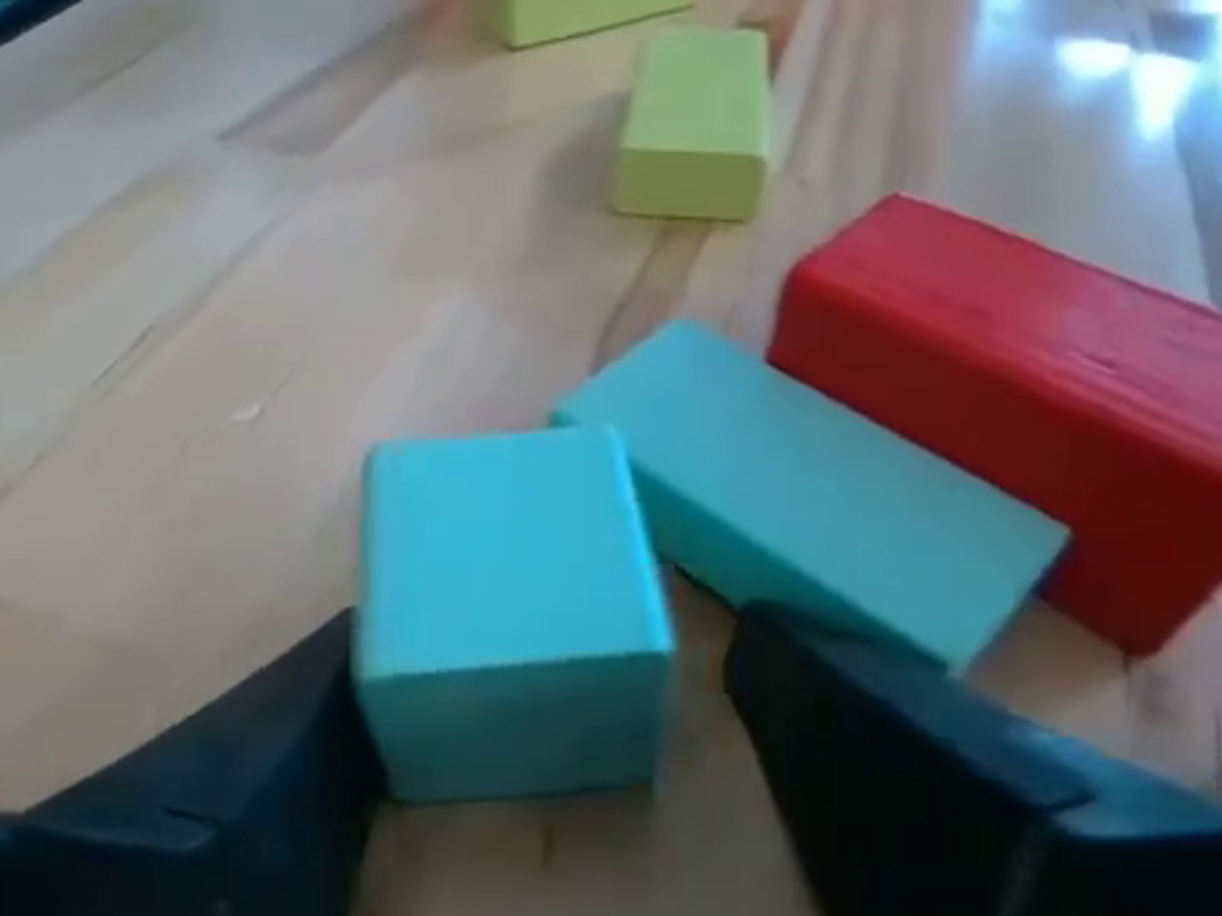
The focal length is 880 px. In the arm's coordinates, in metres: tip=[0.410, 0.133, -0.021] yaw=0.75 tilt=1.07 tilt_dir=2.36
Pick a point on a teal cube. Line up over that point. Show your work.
Teal cube: at (513, 621)
Going straight down, the gripper lands at: (581, 638)
Error right in the image ~ -0.007 m
Error up in the image ~ -0.015 m
Image right, in the arm's axes = (cos(yaw), sin(yaw)) = (cos(0.75), sin(0.75)) = (0.732, 0.682)
Image up, in the arm's axes = (-sin(yaw), cos(yaw)) = (-0.682, 0.732)
Move = error right * image right + error up * image up = -0.007 * (0.732, 0.682) + (-0.015) * (-0.682, 0.732) = (0.005, -0.016) m
New position = tip + move = (0.410, 0.133) + (0.005, -0.016) = (0.415, 0.117) m
Distance to move = sqrt(0.005**2 + (-0.016)**2) = 0.017 m
Lined up to begin with (within 0.02 m)? 0.017 < 0.02, so yes
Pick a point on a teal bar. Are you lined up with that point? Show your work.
Teal bar: at (808, 529)
Going straight down, the gripper lands at: (581, 638)
Error right in the image ~ 0.025 m
Error up in the image ~ 0.002 m
Image right, in the arm's axes = (cos(yaw), sin(yaw)) = (cos(0.75), sin(0.75)) = (0.732, 0.682)
Image up, in the arm's axes = (-sin(yaw), cos(yaw)) = (-0.682, 0.732)
Move = error right * image right + error up * image up = 0.025 * (0.732, 0.682) + 0.002 * (-0.682, 0.732) = (0.017, 0.019) m
New position = tip + move = (0.410, 0.133) + (0.017, 0.019) = (0.427, 0.152) m
Distance to move = sqrt(0.017**2 + 0.019**2) = 0.025 m
Lined up (within 0.02 m)? 0.025 >= 0.02, so no
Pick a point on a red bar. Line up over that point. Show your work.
Red bar: at (1058, 410)
Going straight down, the gripper lands at: (581, 638)
Error right in the image ~ 0.050 m
Error up in the image ~ 0.008 m
Image right, in the arm's axes = (cos(yaw), sin(yaw)) = (cos(0.75), sin(0.75)) = (0.732, 0.682)
Image up, in the arm's axes = (-sin(yaw), cos(yaw)) = (-0.682, 0.732)
Move = error right * image right + error up * image up = 0.050 * (0.732, 0.682) + 0.008 * (-0.682, 0.732) = (0.031, 0.040) m
New position = tip + move = (0.410, 0.133) + (0.031, 0.040) = (0.441, 0.173) m
Distance to move = sqrt(0.031**2 + 0.040**2) = 0.051 m
Lined up to begin with (within 0.02 m)? 0.051 >= 0.02, so no
